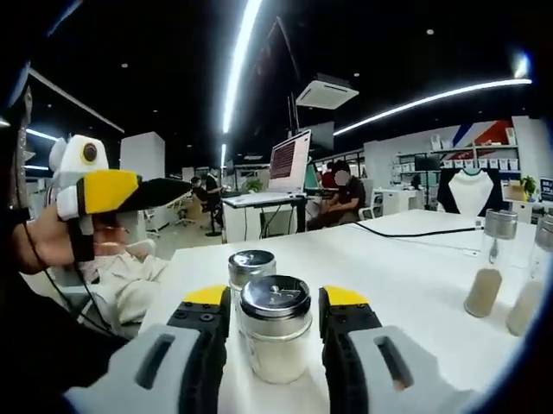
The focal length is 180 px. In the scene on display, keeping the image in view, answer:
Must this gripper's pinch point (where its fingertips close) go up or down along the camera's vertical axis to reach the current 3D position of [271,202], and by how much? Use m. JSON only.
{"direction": "up", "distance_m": 0.068}

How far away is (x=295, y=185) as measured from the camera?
653 millimetres

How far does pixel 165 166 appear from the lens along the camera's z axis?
4888 millimetres

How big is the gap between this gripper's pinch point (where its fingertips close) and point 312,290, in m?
0.137

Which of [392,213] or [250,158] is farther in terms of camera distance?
[250,158]

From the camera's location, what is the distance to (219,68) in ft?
6.559

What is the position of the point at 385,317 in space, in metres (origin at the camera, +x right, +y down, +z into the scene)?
(0.127, 0.127, 0.148)

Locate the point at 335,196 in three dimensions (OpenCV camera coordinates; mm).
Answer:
(710, -116, 2013)

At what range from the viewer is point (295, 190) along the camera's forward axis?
2.120ft

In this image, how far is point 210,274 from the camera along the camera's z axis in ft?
0.983

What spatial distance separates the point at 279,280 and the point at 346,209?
1940 mm

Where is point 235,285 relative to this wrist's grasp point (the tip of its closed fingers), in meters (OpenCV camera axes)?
(-0.044, 0.012, 0.014)

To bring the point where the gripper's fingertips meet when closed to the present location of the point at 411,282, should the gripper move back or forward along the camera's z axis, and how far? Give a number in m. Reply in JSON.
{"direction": "forward", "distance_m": 0.073}

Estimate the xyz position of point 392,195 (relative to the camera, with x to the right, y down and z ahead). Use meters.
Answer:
(2.073, -0.190, 2.691)

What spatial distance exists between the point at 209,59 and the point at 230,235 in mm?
2371

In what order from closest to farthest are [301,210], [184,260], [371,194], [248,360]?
[248,360] → [184,260] → [301,210] → [371,194]

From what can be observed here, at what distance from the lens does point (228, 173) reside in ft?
14.370

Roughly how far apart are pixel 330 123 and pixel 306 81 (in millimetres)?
1193

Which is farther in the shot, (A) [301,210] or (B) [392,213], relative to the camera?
(B) [392,213]

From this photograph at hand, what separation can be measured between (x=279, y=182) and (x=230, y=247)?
16.27 inches

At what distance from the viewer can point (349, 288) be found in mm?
229

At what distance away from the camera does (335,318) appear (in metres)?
0.067

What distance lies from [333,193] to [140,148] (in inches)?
181.38

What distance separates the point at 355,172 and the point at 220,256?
5.597 metres

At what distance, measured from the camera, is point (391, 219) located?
63.7cm

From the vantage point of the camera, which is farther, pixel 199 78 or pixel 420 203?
pixel 420 203

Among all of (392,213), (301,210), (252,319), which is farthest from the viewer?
(392,213)
